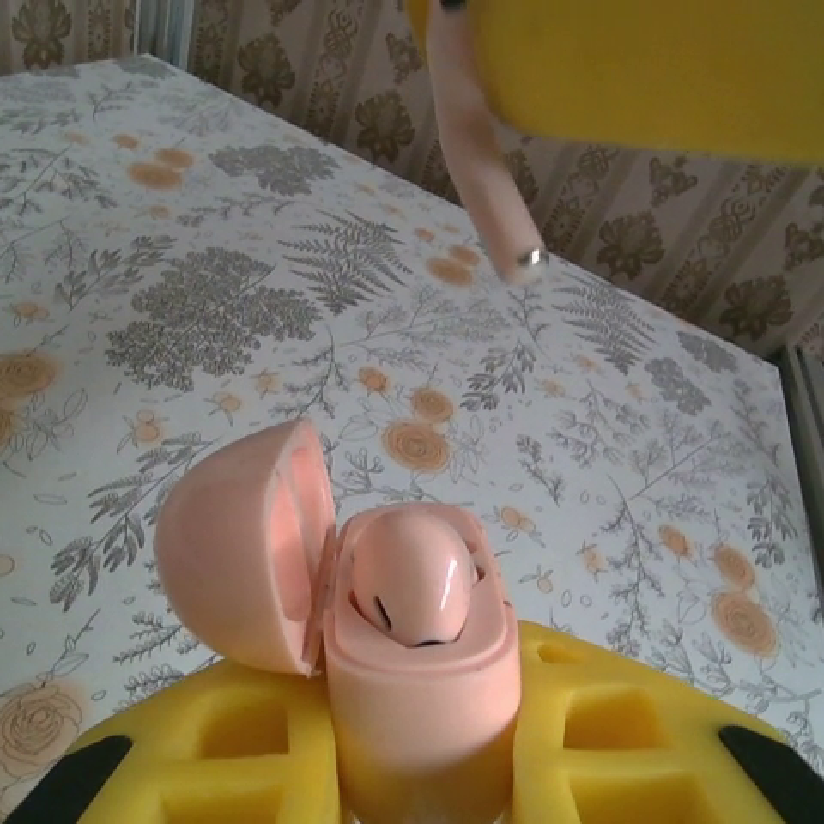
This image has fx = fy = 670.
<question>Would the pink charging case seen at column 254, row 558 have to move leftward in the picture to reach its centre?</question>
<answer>no</answer>
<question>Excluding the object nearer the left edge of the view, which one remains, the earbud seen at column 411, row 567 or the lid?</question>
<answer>the earbud</answer>
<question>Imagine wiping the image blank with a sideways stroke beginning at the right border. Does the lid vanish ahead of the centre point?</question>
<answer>no</answer>
